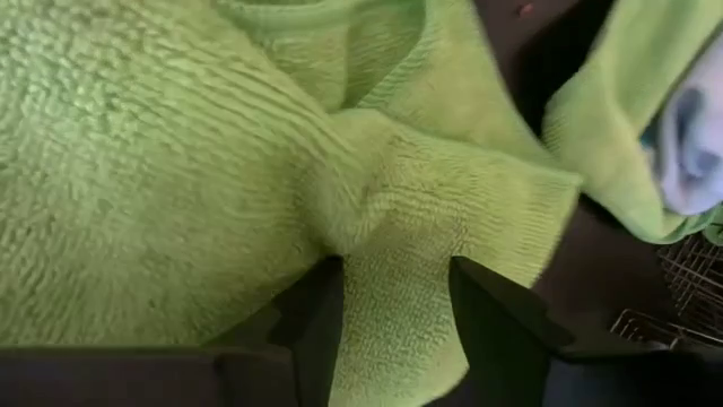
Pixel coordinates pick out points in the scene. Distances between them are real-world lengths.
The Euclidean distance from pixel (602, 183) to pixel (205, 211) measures 7.1 inches.
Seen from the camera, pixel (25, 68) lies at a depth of 2.7 inches.
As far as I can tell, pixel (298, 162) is 3.7 inches from the camera.
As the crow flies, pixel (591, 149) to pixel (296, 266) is 5.5 inches.
